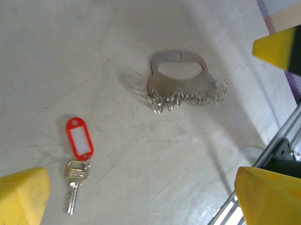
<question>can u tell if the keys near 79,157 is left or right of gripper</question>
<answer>left</answer>
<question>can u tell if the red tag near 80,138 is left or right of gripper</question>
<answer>left</answer>
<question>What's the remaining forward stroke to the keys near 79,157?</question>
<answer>~4.0 in</answer>
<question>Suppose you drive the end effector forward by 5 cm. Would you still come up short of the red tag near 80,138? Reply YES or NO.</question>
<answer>YES</answer>
